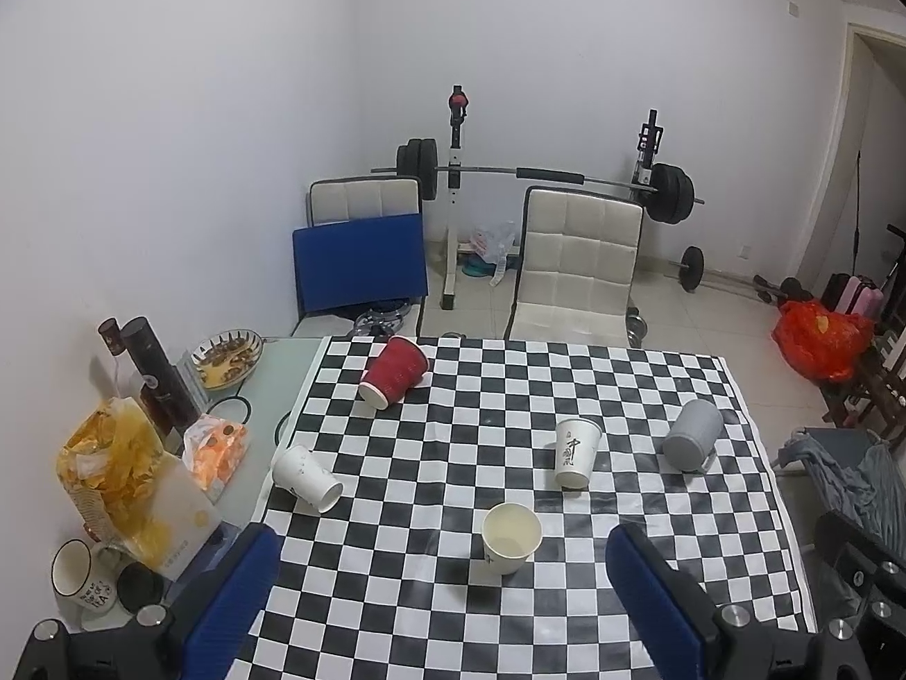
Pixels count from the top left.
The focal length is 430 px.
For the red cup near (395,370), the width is 8.1 cm.
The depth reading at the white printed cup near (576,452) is 60.5 cm.
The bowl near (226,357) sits 83.2 cm from the camera.
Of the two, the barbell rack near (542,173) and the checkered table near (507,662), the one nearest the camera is the checkered table.
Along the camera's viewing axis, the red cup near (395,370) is 72.3 cm out.
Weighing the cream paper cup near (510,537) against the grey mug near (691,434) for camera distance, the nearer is the cream paper cup.
